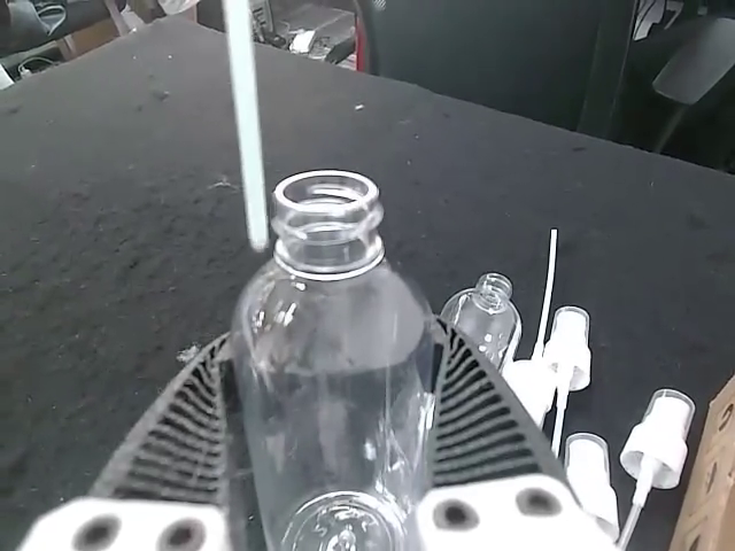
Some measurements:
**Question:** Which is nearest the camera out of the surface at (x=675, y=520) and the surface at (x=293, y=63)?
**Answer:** The surface at (x=675, y=520)

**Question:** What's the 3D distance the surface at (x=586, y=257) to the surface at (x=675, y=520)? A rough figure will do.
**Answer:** 16 cm

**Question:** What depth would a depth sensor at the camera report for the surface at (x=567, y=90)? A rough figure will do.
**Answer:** 61 cm

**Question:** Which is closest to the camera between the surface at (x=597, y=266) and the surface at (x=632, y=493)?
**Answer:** The surface at (x=632, y=493)

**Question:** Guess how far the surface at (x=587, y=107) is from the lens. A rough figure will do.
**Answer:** 61 cm

